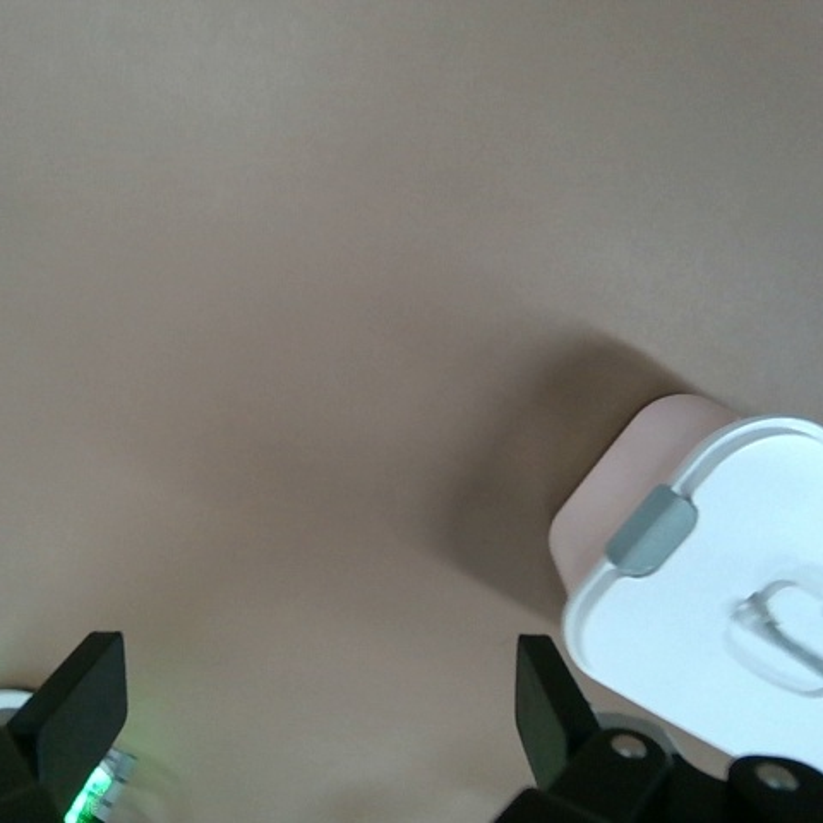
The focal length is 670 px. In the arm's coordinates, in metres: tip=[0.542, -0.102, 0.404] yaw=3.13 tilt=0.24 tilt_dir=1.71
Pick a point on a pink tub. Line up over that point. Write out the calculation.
Pink tub: pixel (630, 472)
Where the gripper would land: (330, 338)
Offset right in the picture ≈ 0.228 m
Offset up in the picture ≈ -0.093 m
Picture right, in the arm's axes = (cos(yaw), sin(yaw)) = (cos(3.13), sin(3.13)) = (-1.000, 0.012)
Picture up, in the arm's axes = (-sin(yaw), cos(yaw)) = (-0.012, -1.000)
Move = offset right · picture right + offset up · picture up = 0.228 · (-1.000, 0.012) + (-0.093) · (-0.012, -1.000) = (-0.227, 0.096) m
Goal = tip + move = (0.542, -0.102) + (-0.227, 0.096) = (0.315, -0.006) m
Distance to move = √((-0.227)² + 0.096²) = 0.246 m
Lined up already (within 0.02 m)? 0.246 ≥ 0.02, so no
